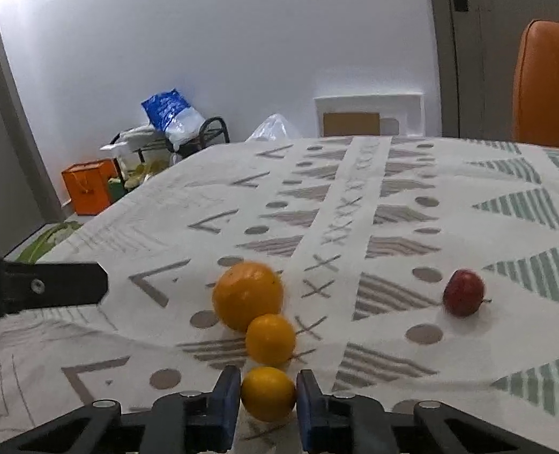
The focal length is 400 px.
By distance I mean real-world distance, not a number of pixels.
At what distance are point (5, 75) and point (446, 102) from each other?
255.3cm

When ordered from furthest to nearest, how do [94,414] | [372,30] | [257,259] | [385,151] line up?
1. [372,30]
2. [385,151]
3. [257,259]
4. [94,414]

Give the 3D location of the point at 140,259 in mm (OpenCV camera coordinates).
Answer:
(-110, 24, 304)

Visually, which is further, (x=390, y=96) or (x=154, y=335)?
(x=390, y=96)

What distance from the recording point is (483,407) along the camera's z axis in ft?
0.47

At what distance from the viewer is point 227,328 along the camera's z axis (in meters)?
0.22

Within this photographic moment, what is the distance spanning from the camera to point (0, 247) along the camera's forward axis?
86.83 inches

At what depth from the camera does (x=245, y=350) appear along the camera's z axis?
205 millimetres

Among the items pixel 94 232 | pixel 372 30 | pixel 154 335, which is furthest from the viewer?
pixel 372 30

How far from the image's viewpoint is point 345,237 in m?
0.27

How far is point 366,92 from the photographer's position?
1613 millimetres

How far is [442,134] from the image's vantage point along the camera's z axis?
5.110ft

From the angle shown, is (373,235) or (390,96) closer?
(373,235)

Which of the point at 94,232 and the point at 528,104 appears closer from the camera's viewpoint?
the point at 94,232

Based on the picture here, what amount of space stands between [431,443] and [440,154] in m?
0.37

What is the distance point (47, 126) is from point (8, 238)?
81.5cm

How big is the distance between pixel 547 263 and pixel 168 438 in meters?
0.24

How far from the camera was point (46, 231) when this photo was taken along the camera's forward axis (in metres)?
2.46

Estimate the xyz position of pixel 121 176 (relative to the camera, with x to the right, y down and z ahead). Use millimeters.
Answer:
(-880, -302, 2127)

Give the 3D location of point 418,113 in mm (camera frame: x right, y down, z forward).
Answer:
(569, -482, 1545)

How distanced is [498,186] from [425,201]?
0.07m

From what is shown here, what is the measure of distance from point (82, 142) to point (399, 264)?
260.5 centimetres

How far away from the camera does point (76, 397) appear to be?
0.19 metres
